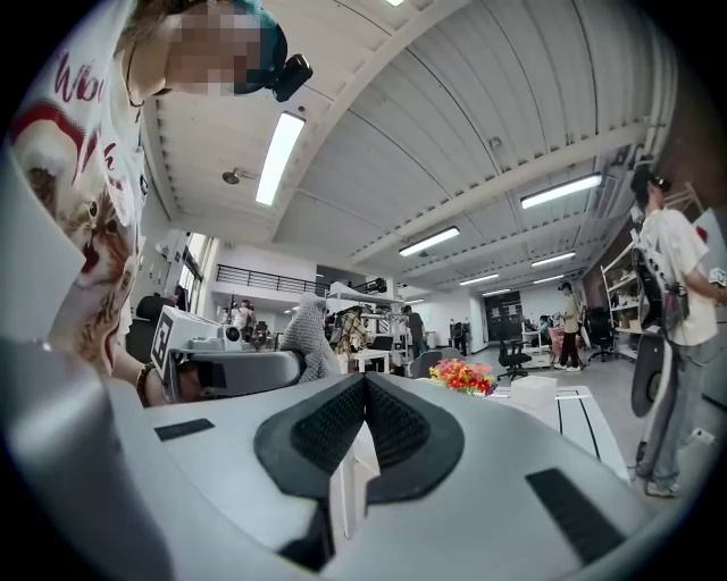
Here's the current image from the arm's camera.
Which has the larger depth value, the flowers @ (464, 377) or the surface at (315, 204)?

I'd go with the surface at (315, 204).

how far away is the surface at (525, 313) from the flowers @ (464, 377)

About 5.87 meters, straight-line.

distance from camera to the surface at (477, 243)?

3.56 meters, roughly.

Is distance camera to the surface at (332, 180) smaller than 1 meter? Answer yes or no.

no

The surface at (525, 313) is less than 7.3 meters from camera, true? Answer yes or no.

yes

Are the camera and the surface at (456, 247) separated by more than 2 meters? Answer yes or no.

yes

